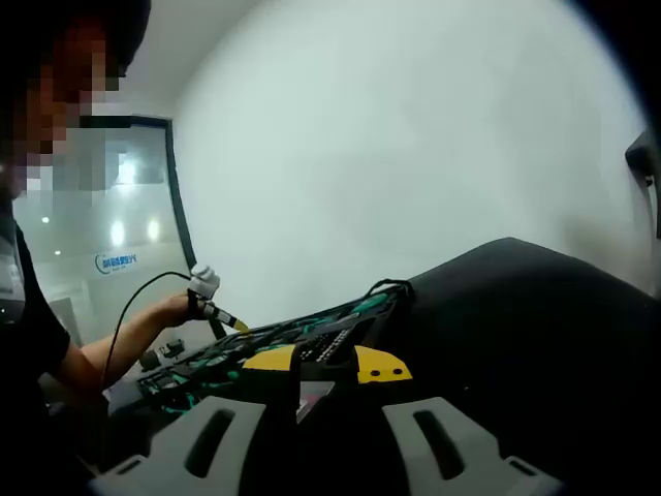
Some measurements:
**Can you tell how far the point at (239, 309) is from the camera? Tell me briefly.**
The point at (239, 309) sits 35.7 in from the camera.

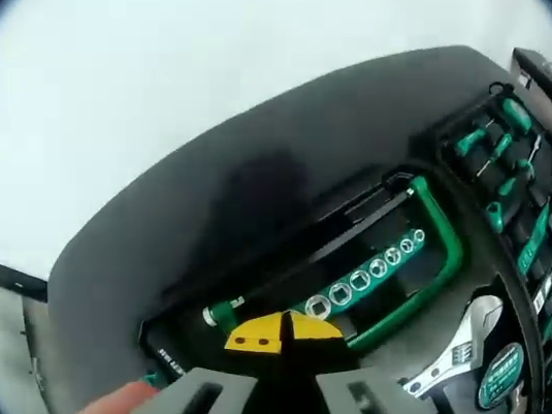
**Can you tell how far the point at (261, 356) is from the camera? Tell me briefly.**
The point at (261, 356) sits 2.6 in from the camera.

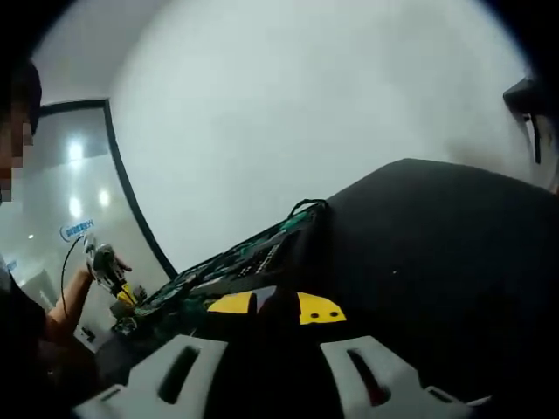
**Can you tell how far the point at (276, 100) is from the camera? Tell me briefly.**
The point at (276, 100) sits 20.2 in from the camera.

